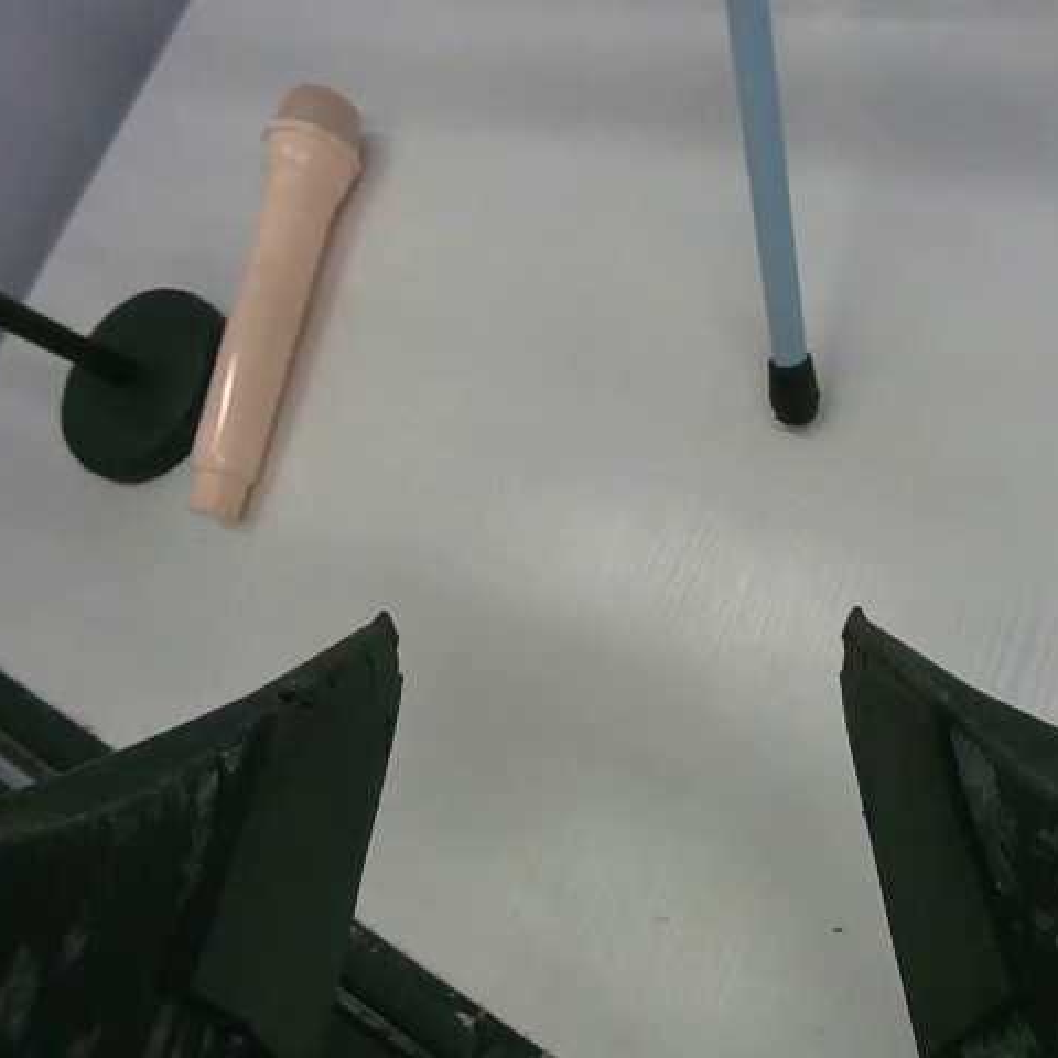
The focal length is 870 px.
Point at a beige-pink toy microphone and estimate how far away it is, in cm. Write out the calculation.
Pixel: (311, 137)
Endpoints: (228, 518), (327, 89)
Apparent span = √((327 - 228)² + (518 - 89)²) = 440 px
Actual span ≈ 23.0 cm
Distance = focal length · actual span / apparent span = 870 · 23.0 / 440 = 45.5 cm
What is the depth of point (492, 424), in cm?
39.9
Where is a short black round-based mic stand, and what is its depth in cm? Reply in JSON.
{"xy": [135, 386], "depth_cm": 46.7}
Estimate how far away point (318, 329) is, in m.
0.456
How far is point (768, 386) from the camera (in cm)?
33.7
